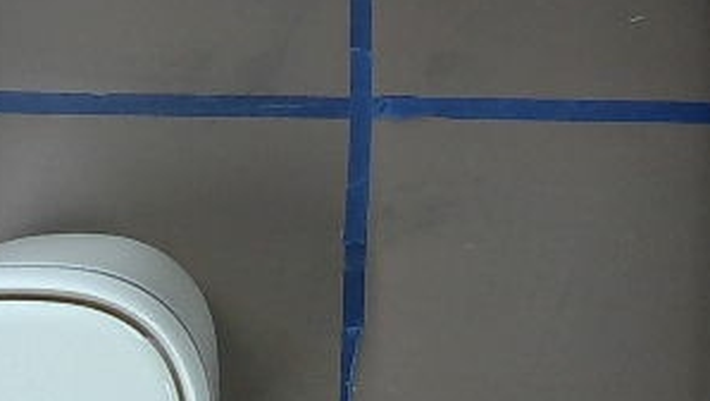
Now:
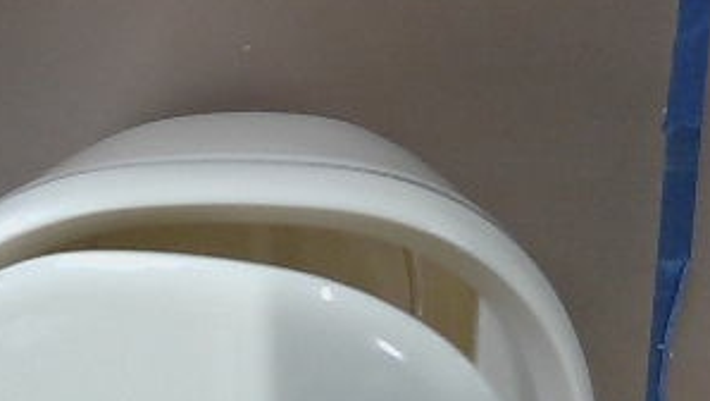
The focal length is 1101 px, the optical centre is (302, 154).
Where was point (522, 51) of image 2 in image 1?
[252, 194]
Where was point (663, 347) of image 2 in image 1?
[349, 383]
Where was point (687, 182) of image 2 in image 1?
[359, 277]
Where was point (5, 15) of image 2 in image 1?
out of view
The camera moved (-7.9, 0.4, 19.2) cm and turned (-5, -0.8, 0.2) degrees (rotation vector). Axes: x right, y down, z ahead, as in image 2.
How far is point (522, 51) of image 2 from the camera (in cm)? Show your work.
In image 1: (252, 194)
Lens distortion: small
Corrected for the turn = (252, 194) rotated by (5, 0.8, -0.2) degrees = (267, 98)
Parallax in x = 267 − 522 = -255 px
Pixels from centre = 267 − 302 = -35 px
Depth = (focal length × move right − pixels from centre × move ahead) / parallax = (1101 × (-7.9) − (-35) × 19.2) / (-255) = (-8697.9 − (-672)) / (-255) = -8025.9 / (-255) = 31.5 cm
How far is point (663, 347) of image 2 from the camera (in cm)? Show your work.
In image 1: (349, 383)
Lens distortion: small
Corrected for the turn = (349, 383) rotated by (5, 0.8, -0.2) degrees = (364, 284)
Parallax in x = 364 − 663 = -299 px
Pixels from centre = 364 − 302 = 62 px
Depth = (focal length × move right − pixels from centre × move ahead) / parallax = (1101 × (-7.9) − 62 × 19.2) / (-299) = (-8697.9 − 1190.4) / (-299) = -9888.3 / (-299) = 33.1 cm
